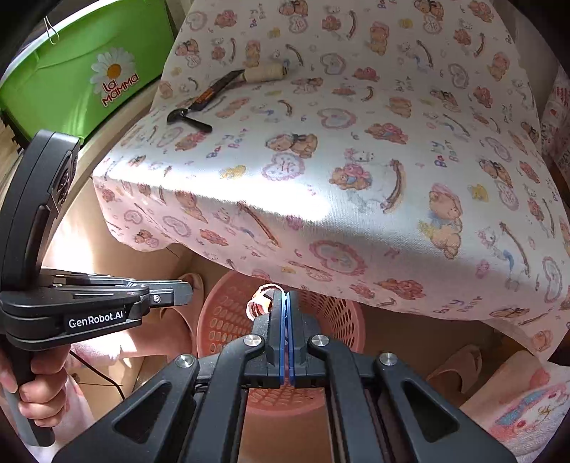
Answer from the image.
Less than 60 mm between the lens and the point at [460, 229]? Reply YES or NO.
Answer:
NO
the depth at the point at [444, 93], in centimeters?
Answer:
about 16.8 cm
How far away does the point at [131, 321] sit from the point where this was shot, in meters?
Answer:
about 0.091 m
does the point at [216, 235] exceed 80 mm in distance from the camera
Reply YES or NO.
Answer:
YES
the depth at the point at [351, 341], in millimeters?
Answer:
about 288 mm
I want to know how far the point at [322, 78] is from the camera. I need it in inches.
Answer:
about 8.1 in
